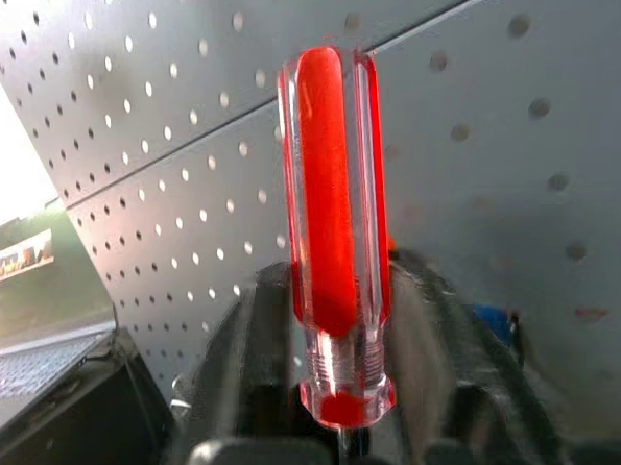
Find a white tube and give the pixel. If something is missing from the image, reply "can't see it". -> can't see it
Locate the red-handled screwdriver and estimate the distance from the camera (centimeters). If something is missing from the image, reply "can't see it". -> column 334, row 238, 9.1 centimetres
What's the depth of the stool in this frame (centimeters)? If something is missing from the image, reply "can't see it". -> can't see it
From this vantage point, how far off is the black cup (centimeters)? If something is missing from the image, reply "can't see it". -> can't see it
